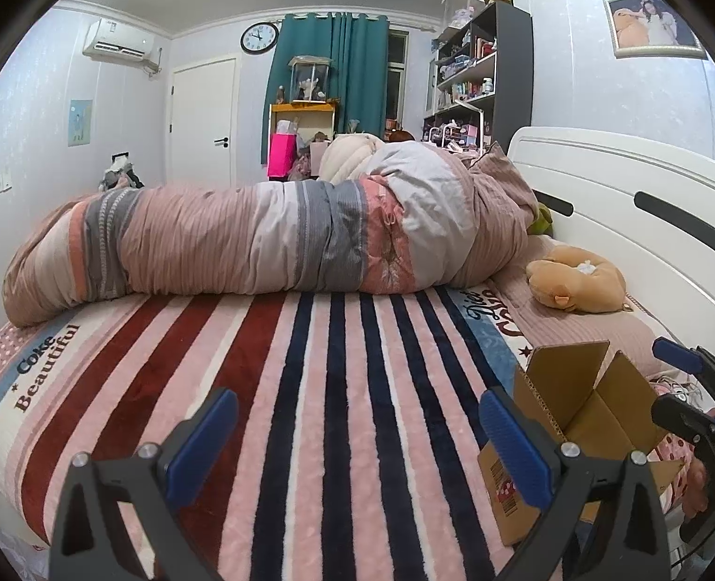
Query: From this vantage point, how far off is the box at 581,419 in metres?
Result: approx. 0.278 metres
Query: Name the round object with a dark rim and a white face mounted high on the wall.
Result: A wall clock
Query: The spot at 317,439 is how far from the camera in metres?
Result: approx. 0.327 metres
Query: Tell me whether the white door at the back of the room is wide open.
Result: No, the white door is closed.
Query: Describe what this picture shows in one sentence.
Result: A bedroom seen from behind gripper jaws with blue pads, with a striped bed holding a rolled-up quilt, a plush toy and an open cardboard box, and a teal curtain, shelves and a white door in the background.
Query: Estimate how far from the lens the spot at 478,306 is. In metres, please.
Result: approx. 0.678 metres
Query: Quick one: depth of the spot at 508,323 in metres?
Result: approx. 0.605 metres
